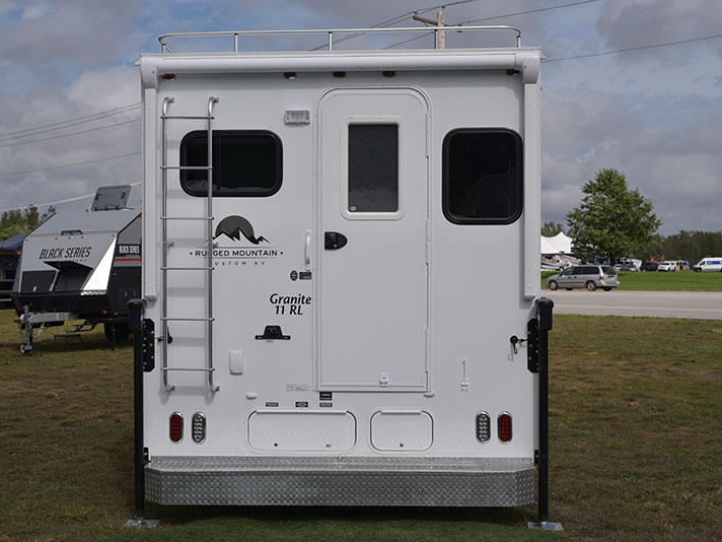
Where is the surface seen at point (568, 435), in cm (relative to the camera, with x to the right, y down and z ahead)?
(215, 171, 863)

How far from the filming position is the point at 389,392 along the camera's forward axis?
525 centimetres

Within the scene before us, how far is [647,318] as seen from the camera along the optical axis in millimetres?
24229

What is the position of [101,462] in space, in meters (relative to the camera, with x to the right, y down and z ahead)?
(-2.40, 1.77, 7.65)

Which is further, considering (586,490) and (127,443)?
(127,443)

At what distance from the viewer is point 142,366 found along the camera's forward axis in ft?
17.2

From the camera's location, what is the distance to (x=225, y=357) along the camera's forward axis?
5.28 m

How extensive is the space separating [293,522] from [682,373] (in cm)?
965

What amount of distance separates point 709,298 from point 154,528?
3257 cm

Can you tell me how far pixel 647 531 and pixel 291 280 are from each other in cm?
294

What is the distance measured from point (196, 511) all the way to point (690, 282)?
52305 millimetres

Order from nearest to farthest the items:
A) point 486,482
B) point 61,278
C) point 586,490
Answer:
point 486,482, point 586,490, point 61,278

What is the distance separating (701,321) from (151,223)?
20916mm

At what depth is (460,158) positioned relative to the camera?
17.5 ft

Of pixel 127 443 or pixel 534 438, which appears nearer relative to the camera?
pixel 534 438

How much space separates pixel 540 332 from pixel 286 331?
1.60 metres

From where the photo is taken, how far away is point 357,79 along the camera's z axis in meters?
5.33

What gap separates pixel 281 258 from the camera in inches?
209

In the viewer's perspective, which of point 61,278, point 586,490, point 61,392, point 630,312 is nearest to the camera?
point 586,490

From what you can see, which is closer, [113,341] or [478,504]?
[478,504]

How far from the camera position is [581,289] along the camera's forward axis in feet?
149

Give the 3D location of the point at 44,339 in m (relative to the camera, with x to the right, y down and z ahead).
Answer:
(-7.69, 1.66, 20.02)

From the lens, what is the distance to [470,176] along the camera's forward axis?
210 inches
